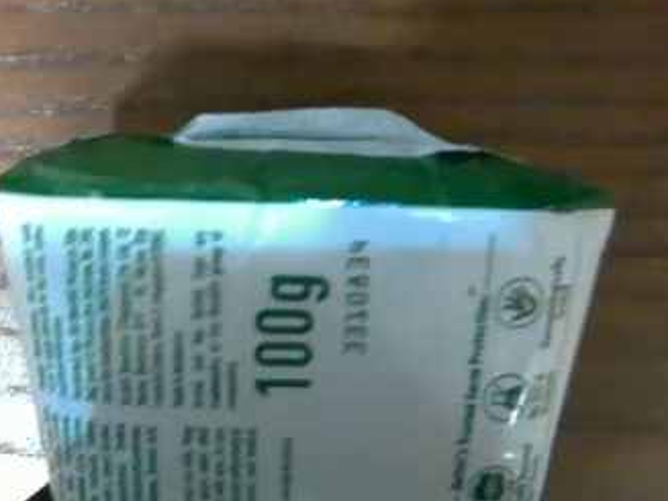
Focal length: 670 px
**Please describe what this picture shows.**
The picture shows a close, slightly blurred view of a white and green package with sideways green printing, resting on a brown surface with a wood-like grain.

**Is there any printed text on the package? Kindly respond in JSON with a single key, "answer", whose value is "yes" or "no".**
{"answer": "yes"}

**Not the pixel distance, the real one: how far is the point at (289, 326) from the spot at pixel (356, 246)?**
The distance of the point at (289, 326) from the spot at pixel (356, 246) is about 9 millimeters.

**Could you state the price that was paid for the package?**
The price paid for the package cannot be determined from the photo.

